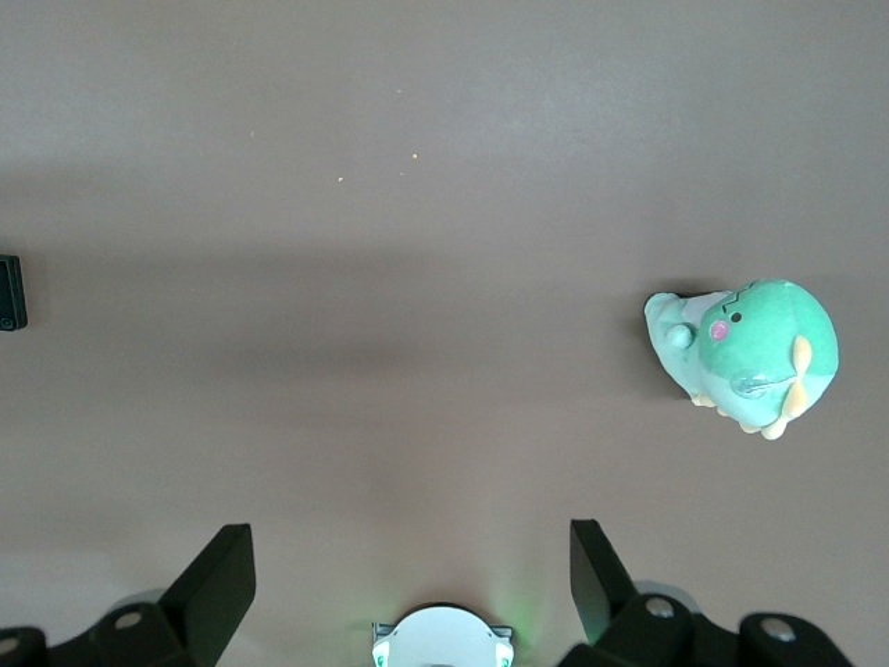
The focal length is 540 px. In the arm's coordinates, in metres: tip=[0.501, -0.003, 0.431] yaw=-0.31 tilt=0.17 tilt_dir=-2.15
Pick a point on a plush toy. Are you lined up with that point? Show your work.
Plush toy: at (752, 353)
Spot straight below the gripper: (451, 280)
Offset right in the image ≈ 0.246 m
Offset up in the image ≈ -0.033 m
Image right, in the arm's axes = (cos(yaw), sin(yaw)) = (cos(-0.31), sin(-0.31)) = (0.952, -0.305)
Image up, in the arm's axes = (-sin(yaw), cos(yaw)) = (0.305, 0.952)
Move = offset right × image right + offset up × image up = 0.246 × (0.952, -0.305) + (-0.033) × (0.305, 0.952) = (0.224, -0.106) m
Goal = tip + move = (0.501, -0.003) + (0.224, -0.106) = (0.725, -0.109) m
Length of the move = √(0.224² + (-0.106)²) = 0.248 m
Lined up (within 0.02 m)? 0.248 ≥ 0.02, so no
